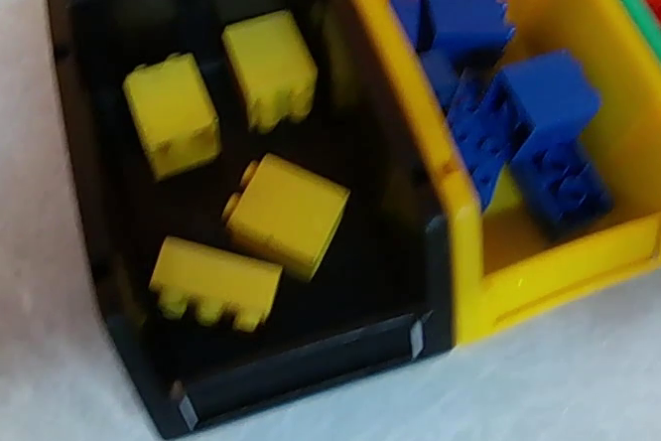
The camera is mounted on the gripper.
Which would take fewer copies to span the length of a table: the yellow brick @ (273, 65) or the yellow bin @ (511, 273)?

the yellow bin

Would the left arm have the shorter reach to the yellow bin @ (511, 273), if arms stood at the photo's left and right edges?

no

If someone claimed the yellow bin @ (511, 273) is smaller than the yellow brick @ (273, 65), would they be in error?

yes

